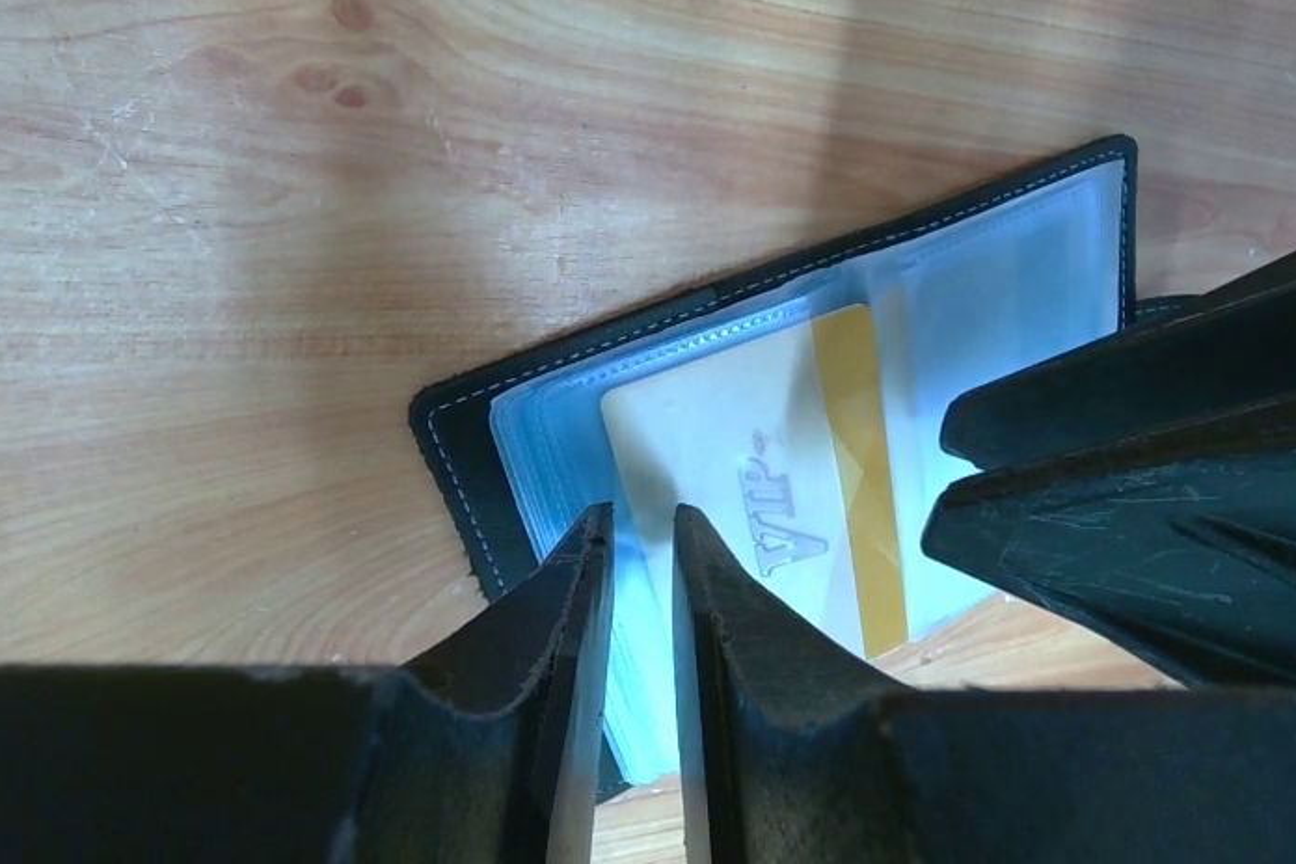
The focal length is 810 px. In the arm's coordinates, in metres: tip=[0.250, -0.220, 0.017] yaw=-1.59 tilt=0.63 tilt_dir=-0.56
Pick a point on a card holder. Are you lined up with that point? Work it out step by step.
Card holder: at (985, 282)
Going straight down, the gripper lands at: (620, 494)
Offset right in the image: about 0.076 m
Offset up in the image: about 0.039 m
Image right, in the arm's axes = (cos(yaw), sin(yaw)) = (cos(-1.59), sin(-1.59)) = (-0.019, -1.000)
Image up, in the arm's axes = (-sin(yaw), cos(yaw)) = (1.000, -0.019)
Move = offset right * image right + offset up * image up = 0.076 * (-0.019, -1.000) + 0.039 * (1.000, -0.019) = (0.038, -0.077) m
Goal = tip + move = (0.250, -0.220) + (0.038, -0.077) = (0.288, -0.297) m
Length of the move = sqrt(0.038^2 + (-0.077)^2) = 0.086 m
Lined up (within 0.02 m)? 0.086 >= 0.02, so no
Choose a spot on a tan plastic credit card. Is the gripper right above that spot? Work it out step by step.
Tan plastic credit card: at (745, 431)
Going straight down, the gripper lands at: (620, 494)
Offset right in the image: about 0.022 m
Offset up in the image: about 0.013 m
Image right, in the arm's axes = (cos(yaw), sin(yaw)) = (cos(-1.59), sin(-1.59)) = (-0.019, -1.000)
Image up, in the arm's axes = (-sin(yaw), cos(yaw)) = (1.000, -0.019)
Move = offset right * image right + offset up * image up = 0.022 * (-0.019, -1.000) + 0.013 * (1.000, -0.019) = (0.013, -0.022) m
Goal = tip + move = (0.250, -0.220) + (0.013, -0.022) = (0.263, -0.242) m
Length of the move = sqrt(0.013^2 + (-0.022)^2) = 0.026 m
Lined up (within 0.02 m)? 0.026 >= 0.02, so no
